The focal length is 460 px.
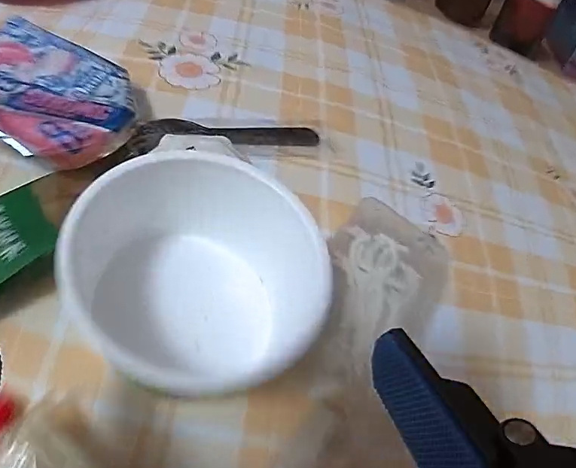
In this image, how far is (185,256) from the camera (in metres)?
0.200

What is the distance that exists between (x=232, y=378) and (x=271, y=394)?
58 mm

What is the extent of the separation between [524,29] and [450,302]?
1.449ft

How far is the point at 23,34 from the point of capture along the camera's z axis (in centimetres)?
21.8

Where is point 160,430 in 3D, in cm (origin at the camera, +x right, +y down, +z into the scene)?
(-4.4, 7.4, 15.6)

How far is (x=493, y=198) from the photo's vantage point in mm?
292

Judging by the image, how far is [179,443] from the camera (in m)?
0.156

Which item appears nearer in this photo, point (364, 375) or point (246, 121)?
point (364, 375)

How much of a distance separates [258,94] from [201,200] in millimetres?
124

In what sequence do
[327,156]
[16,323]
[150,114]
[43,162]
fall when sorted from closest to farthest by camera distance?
[16,323] < [43,162] < [150,114] < [327,156]

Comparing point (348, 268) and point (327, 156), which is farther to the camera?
point (327, 156)

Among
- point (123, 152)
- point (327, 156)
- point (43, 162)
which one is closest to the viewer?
point (43, 162)

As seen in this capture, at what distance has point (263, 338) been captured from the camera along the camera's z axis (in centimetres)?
19.0

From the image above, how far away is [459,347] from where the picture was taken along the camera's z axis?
217 mm

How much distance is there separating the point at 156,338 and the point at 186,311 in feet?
0.058

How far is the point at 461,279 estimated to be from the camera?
24.3 centimetres

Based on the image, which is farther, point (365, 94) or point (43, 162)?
point (365, 94)

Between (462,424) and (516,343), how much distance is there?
0.181 meters

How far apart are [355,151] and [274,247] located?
0.382 ft

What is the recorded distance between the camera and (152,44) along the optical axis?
11.11 inches

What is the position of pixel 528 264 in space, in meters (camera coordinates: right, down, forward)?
(0.155, 0.021, 0.267)

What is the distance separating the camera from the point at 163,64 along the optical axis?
272 mm

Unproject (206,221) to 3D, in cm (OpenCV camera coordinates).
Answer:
(-3.3, -0.5, 19.0)
